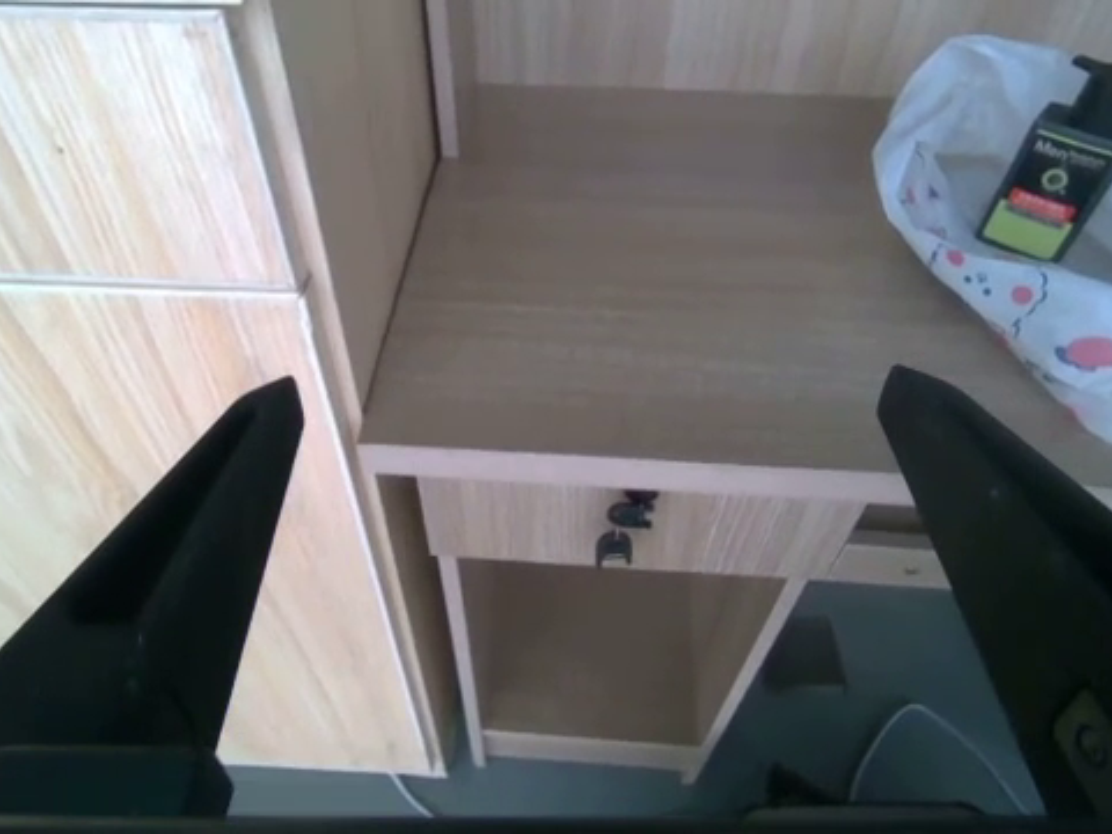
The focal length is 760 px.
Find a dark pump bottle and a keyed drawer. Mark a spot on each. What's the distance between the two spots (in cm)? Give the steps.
Dark pump bottle: at (1080, 147), depth: about 50.5 cm
Keyed drawer: at (513, 522), depth: about 52.3 cm
Offset in the image plane: about 46.3 cm
Depth offset = 52.3 - 50.5 = 1.8 cm
Distance = sqrt(offset in the image plane^2 + depth offset^2) = sqrt(46.3^2 + 1.8^2) = 46.3 cm
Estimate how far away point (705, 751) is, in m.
0.907
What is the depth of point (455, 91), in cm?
62.2
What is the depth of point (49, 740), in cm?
7.1
